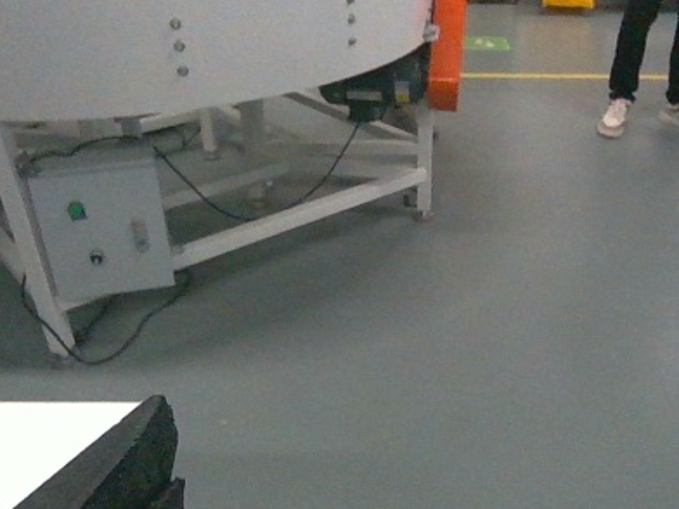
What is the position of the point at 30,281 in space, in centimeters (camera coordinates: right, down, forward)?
(-67.1, 6.0, 160.5)

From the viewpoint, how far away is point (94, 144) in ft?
5.218

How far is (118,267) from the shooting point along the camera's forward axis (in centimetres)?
163.0

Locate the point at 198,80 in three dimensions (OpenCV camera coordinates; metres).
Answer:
(-0.271, -0.339, 1.398)

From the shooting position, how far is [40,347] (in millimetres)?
1782

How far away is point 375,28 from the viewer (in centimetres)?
158.1

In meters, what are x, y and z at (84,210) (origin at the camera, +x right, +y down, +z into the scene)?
(-0.535, -0.092, 1.541)

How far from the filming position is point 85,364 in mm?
1715

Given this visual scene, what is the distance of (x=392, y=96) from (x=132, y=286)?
32.71 inches

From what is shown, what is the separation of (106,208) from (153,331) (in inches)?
15.42

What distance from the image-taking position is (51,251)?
1.567 m

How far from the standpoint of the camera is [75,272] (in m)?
1.609

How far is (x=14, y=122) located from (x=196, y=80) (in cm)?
39.2

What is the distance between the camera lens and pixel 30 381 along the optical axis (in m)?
1.675

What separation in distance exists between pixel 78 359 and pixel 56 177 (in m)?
0.474

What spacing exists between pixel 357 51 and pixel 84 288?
810mm

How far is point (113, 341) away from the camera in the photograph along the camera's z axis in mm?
1785
